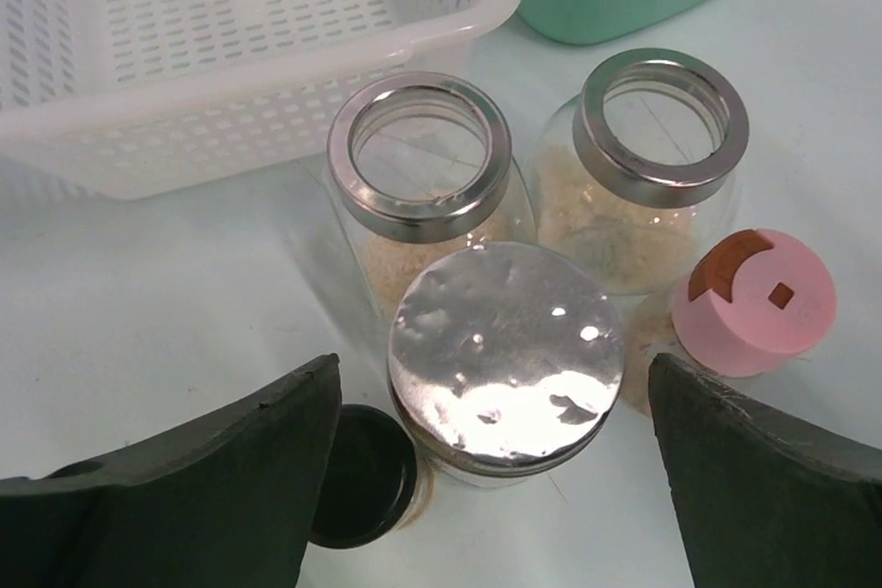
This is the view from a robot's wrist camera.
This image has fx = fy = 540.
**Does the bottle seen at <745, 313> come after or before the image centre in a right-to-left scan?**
before

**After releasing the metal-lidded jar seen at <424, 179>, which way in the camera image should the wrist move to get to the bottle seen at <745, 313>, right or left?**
right

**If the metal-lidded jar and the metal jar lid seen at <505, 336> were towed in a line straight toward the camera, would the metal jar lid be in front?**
yes

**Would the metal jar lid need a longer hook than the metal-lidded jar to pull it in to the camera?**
no

